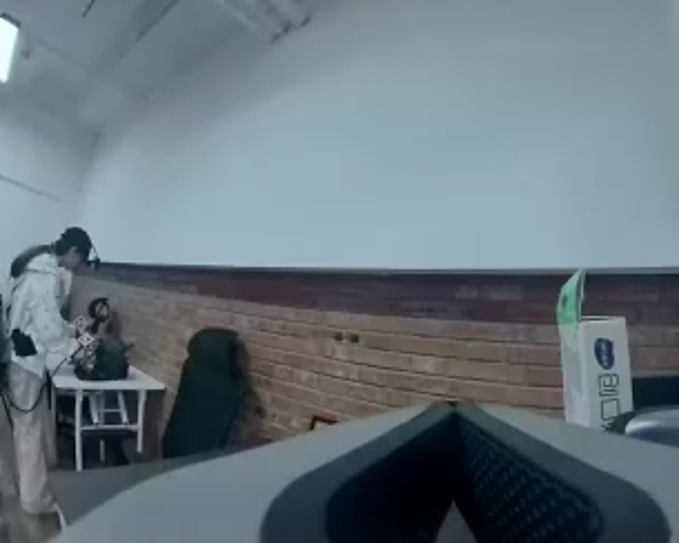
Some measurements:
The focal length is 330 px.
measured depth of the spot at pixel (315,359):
131 cm.
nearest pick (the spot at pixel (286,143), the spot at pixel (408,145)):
The spot at pixel (408,145).
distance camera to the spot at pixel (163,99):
287 cm.
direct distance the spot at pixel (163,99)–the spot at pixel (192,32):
77 cm.
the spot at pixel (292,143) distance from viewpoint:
143 cm.
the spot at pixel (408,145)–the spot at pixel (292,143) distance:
60 cm.
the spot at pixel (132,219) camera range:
253 cm.
